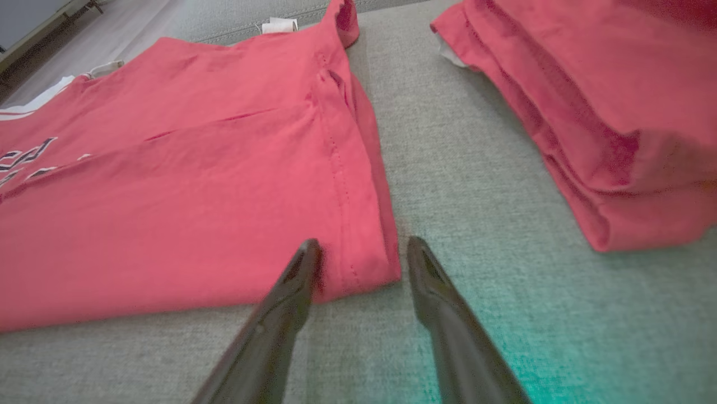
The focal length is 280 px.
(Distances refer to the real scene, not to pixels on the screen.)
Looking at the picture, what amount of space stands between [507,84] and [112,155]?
0.661 ft

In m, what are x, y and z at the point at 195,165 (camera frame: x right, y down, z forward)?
(-0.081, -0.029, 0.136)

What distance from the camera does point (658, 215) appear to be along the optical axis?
80mm

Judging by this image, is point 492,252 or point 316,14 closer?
point 492,252

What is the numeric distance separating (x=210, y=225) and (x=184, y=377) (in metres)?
0.057

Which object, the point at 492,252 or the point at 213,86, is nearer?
the point at 492,252

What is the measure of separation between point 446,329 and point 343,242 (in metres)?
0.046

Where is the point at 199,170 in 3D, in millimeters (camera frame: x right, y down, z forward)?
(-78, -27, 134)

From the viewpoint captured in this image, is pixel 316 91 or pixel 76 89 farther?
pixel 76 89

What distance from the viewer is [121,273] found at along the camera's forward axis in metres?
0.111

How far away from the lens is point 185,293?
0.330 ft

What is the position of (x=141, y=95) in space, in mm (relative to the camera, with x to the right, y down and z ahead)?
(-159, -94, 196)

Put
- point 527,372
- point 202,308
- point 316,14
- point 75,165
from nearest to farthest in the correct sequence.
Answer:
point 527,372 → point 202,308 → point 75,165 → point 316,14

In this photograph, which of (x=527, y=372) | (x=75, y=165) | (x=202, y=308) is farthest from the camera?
(x=75, y=165)

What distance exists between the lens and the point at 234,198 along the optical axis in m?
0.121

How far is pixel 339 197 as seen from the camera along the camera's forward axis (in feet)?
0.358

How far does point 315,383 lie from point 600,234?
0.103 m

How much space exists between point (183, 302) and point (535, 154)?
150 mm

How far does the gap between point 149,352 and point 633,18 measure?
8.32 inches

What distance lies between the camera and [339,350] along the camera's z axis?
87 millimetres

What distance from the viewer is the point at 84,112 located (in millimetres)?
205

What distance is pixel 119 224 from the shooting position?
125 millimetres

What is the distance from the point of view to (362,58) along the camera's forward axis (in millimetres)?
175
